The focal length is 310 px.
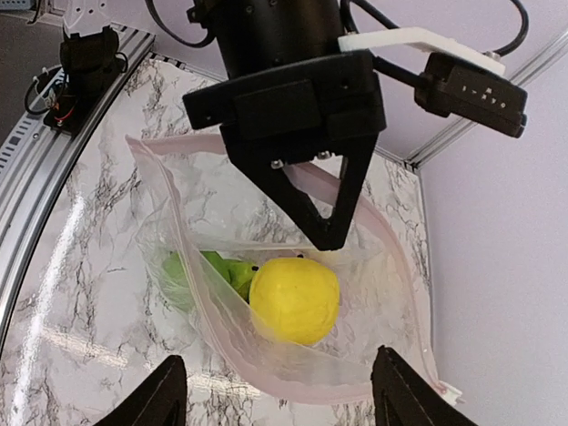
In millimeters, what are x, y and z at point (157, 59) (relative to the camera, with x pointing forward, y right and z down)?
(550, -256, -313)

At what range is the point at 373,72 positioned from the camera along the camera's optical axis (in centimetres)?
9.1

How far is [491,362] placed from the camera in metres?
0.44

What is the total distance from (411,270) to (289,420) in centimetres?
38.4

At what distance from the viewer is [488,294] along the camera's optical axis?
50.0cm

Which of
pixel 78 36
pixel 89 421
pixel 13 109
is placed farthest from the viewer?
pixel 13 109

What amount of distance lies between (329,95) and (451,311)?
24.72 inches

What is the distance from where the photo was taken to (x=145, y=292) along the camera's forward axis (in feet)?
1.22

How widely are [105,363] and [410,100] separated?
30.04 inches

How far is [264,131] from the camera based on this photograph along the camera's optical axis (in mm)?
100

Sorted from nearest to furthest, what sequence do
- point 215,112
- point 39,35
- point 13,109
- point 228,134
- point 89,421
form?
1. point 215,112
2. point 228,134
3. point 89,421
4. point 13,109
5. point 39,35

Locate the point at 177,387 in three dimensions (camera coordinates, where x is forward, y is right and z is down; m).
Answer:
(0.083, -0.033, 0.054)

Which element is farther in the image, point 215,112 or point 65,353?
point 65,353

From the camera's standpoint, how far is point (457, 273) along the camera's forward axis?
23.16 inches

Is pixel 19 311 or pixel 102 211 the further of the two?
pixel 102 211

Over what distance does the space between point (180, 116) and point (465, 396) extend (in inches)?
28.92

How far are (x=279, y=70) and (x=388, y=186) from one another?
0.64 metres

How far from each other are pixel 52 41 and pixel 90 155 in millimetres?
323

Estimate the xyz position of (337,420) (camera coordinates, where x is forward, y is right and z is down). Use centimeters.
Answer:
(40.5, 8.4, 31.9)

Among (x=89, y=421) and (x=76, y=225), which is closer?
(x=89, y=421)

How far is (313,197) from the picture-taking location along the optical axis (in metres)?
0.17

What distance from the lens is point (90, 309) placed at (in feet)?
1.08

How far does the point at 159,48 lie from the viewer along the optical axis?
0.59 meters
